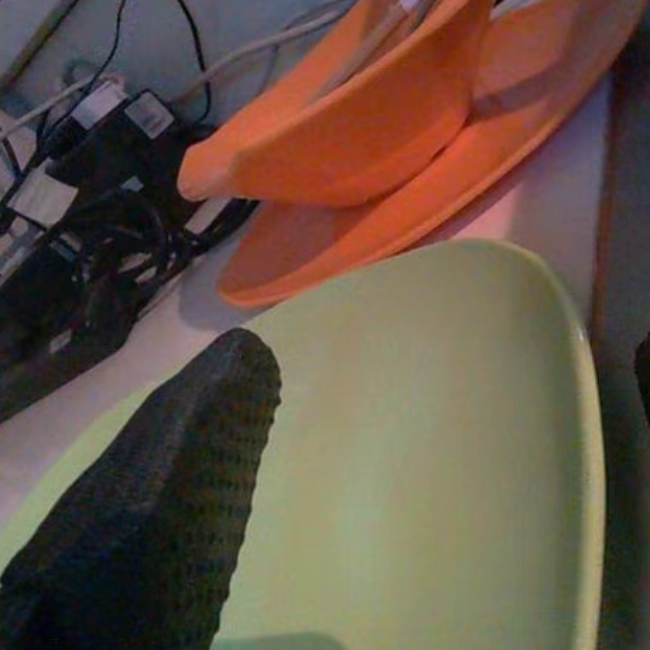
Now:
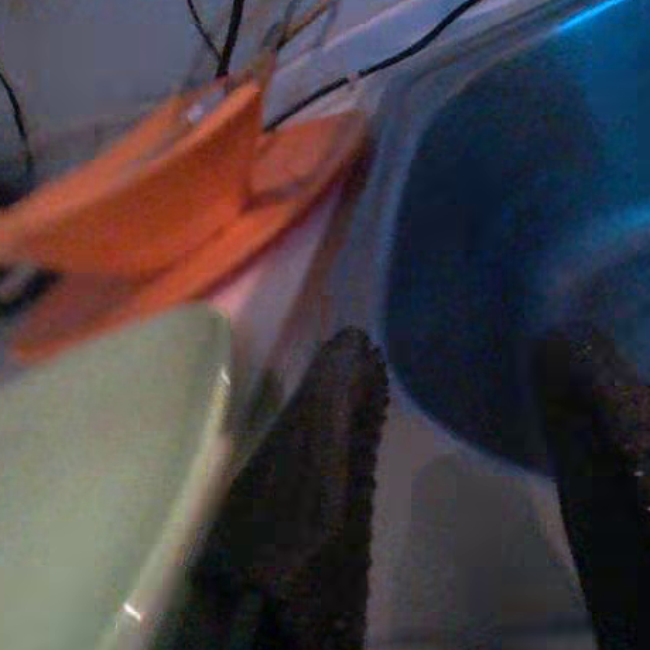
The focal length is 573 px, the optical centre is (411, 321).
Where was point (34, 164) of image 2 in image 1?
[213, 96]
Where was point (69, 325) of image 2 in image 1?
[279, 264]
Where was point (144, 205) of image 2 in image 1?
[374, 112]
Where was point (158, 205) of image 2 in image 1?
[389, 111]
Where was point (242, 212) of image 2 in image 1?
[469, 122]
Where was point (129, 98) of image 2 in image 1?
[307, 11]
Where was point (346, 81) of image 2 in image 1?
out of view
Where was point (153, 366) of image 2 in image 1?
[416, 318]
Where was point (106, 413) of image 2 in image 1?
[356, 375]
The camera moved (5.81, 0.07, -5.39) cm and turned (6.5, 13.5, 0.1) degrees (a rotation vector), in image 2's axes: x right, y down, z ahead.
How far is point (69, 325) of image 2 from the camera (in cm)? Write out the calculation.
Same point in image 1: (279, 264)
Lens distortion: small
Without the rotation = (279, 264) rotated by (-6.5, -13.5, -0.1) degrees = (127, 328)
Parallax in x = 127 - 69 = 58 px
Pixels from centre = 127 - 411 = -284 px
Depth = (focal length × move right - pixels from centre × move ahead) / parallax = (573 × 5.81 - (-284) × (-5.39)) / 58 = (3329.13 - 1530.76) / 58 = 1798.37 / 58 = 31.0 cm
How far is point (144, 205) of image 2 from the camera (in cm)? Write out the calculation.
Same point in image 1: (374, 112)
Lens distortion: small
Without the rotation = (374, 112) rotated by (-6.5, -13.5, -0.1) degrees = (237, 176)
Parallax in x = 237 - 144 = 93 px
Pixels from centre = 237 - 411 = -174 px
Depth = (focal length × move right - pixels from centre × move ahead) / parallax = (573 × 5.81 - (-174) × (-5.39)) / 93 = (3329.13 - 937.86) / 93 = 2391.27 / 93 = 25.7 cm
